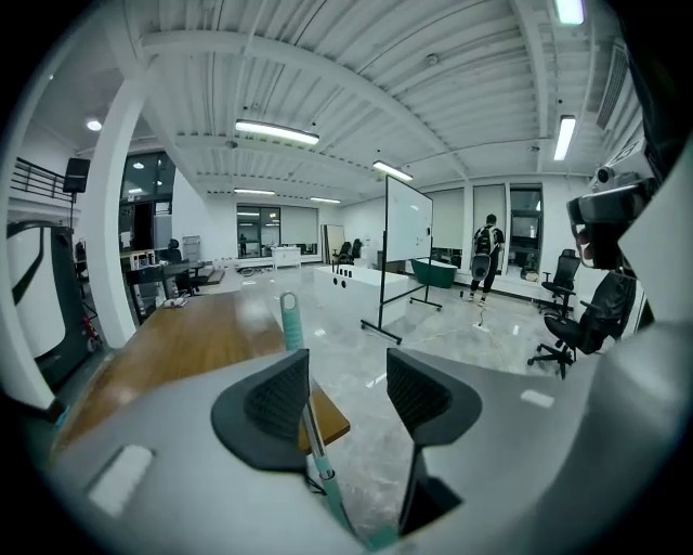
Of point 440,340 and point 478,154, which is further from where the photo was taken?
point 478,154

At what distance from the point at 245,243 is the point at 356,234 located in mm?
3709

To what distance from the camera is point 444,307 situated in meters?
2.451

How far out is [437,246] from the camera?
4.184 metres

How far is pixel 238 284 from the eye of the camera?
340.2 centimetres

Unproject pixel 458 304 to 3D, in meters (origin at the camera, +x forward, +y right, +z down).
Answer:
(2.566, 1.958, 0.583)

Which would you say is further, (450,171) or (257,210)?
(257,210)

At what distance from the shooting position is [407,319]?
6.928 ft

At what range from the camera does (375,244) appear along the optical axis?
5.302 metres

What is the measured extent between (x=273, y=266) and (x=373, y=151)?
4.569 m

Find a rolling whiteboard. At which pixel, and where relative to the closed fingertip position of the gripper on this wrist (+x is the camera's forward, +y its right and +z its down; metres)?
(410,220), offset (1.681, 0.715, -0.650)

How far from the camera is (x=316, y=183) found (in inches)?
175.49

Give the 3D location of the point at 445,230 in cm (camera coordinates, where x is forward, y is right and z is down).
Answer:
(395.3, 260.2, -111.3)

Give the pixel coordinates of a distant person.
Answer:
[489, 235]

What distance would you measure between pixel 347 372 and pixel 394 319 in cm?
107.2

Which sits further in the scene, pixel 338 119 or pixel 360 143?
pixel 360 143

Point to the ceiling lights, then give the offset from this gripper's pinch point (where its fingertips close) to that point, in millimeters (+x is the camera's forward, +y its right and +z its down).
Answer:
(275, 132), offset (1531, -971, -1875)

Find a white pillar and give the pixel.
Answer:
(113, 218)

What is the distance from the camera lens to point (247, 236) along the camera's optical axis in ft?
14.435

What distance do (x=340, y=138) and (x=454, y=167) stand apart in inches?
91.85

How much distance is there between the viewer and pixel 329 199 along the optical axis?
4.987 meters
